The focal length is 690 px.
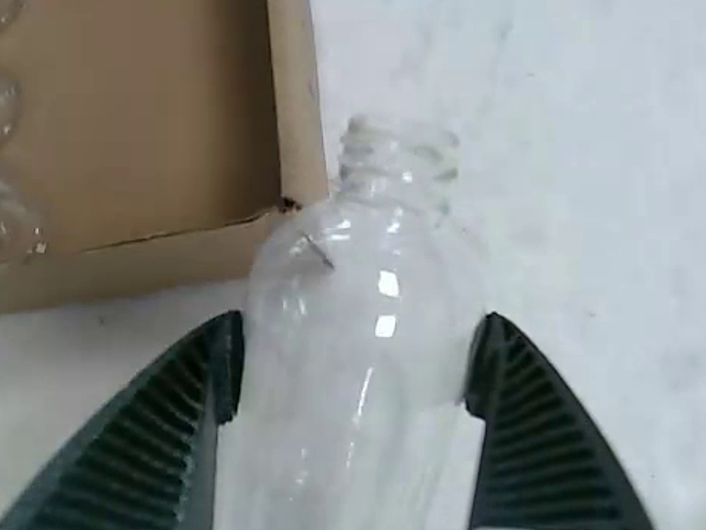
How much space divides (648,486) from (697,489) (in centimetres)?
1.2

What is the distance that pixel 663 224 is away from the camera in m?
0.204

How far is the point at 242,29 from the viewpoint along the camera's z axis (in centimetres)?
24.8

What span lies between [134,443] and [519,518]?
0.172 feet

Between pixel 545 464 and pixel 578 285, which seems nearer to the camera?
pixel 545 464

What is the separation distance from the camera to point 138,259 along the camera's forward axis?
7.25 inches

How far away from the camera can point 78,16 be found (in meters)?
0.265

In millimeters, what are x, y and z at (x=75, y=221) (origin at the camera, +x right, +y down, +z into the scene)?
(-96, -15, 239)

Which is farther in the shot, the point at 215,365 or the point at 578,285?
the point at 578,285

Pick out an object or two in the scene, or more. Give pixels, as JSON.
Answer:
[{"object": "clear bottle", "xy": [366, 310]}]

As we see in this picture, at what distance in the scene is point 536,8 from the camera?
23.3cm

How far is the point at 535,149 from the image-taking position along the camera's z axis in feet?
0.717

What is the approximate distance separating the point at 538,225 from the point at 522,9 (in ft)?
0.252

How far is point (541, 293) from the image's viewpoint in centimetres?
20.5

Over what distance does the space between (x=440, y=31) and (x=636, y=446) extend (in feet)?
0.476

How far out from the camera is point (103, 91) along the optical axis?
0.254m

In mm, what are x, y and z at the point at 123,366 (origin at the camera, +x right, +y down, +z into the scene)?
(-74, 33, 223)

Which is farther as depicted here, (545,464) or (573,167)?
(573,167)
